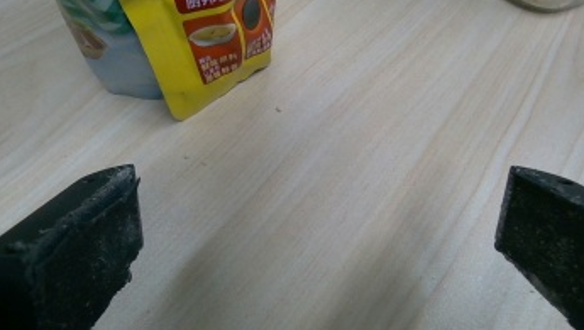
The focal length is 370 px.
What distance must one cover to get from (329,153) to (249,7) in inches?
2.29

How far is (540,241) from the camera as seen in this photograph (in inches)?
3.04

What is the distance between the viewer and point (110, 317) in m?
0.109

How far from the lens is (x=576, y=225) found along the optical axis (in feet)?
0.228

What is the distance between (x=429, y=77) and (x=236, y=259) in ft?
0.359

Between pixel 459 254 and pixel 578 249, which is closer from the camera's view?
pixel 578 249

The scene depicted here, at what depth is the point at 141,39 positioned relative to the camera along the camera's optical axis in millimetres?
103

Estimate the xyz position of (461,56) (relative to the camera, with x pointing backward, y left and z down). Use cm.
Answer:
(-16.3, -7.6, -4.9)

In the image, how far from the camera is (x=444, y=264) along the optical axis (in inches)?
4.77

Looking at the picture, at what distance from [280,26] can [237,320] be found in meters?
0.123

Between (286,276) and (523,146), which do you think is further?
(523,146)

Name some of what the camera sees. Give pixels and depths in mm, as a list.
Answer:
- pouch (198, 19): 109 mm

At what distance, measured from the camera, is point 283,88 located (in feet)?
0.491

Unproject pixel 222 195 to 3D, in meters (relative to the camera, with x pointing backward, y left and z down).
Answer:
(-0.128, 0.024, 0.010)

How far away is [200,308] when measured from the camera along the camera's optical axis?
0.365ft

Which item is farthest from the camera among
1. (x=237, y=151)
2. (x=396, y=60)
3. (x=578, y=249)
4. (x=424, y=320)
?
(x=396, y=60)

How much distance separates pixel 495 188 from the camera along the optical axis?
0.442 feet

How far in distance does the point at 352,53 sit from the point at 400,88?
26 mm
